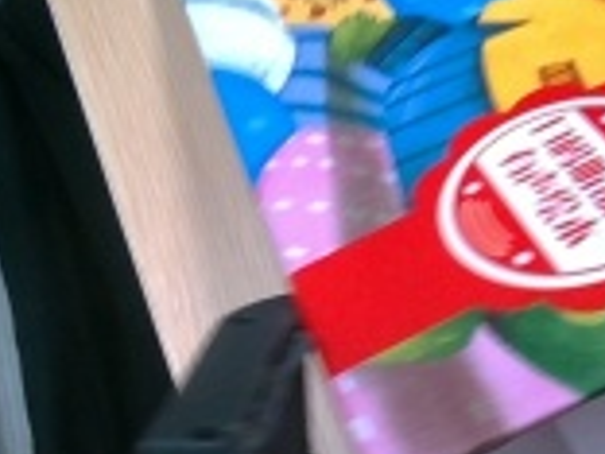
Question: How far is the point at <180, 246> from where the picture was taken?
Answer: About 18.2 centimetres

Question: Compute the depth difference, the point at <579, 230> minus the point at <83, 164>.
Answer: About -21.4 centimetres

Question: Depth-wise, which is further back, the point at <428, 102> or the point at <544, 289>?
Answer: The point at <428, 102>

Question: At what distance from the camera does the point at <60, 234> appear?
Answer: About 28.1 centimetres

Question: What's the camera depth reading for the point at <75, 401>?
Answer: About 24.2 centimetres

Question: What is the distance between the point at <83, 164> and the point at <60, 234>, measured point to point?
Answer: About 2.8 centimetres

